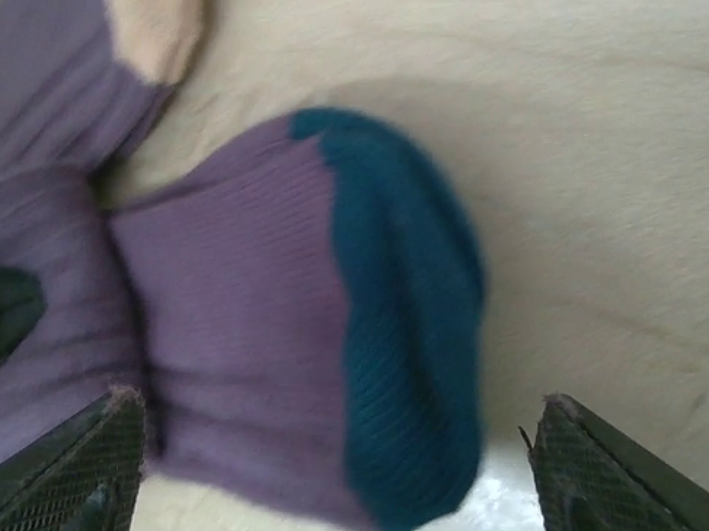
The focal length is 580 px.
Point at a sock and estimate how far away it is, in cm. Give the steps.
Position in the image: (307, 277)
Endpoints: (275, 119), (344, 525)
Apparent size = sqrt((344 - 275)^2 + (525 - 119)^2) = 412 px
Real size: about 8.4 cm
Distance from the camera = focal length * real size / apparent size = 580 * 8.4 / 412 = 11.8 cm
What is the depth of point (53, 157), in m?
0.177
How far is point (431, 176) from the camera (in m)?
0.106
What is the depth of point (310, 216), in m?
0.117
